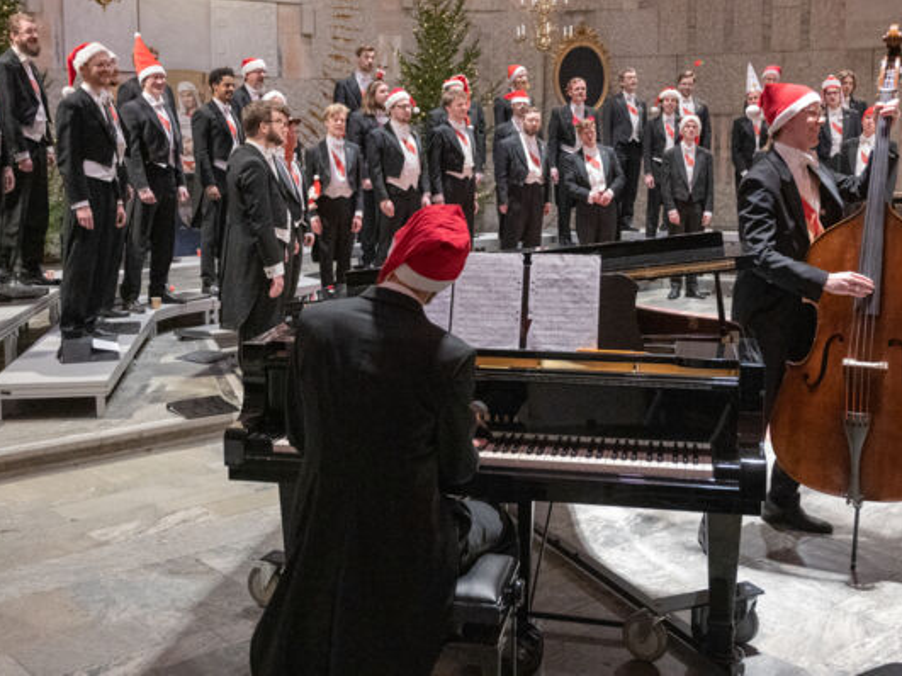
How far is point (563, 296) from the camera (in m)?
3.041
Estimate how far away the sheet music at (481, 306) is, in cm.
307.0
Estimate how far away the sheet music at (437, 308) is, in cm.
314.1
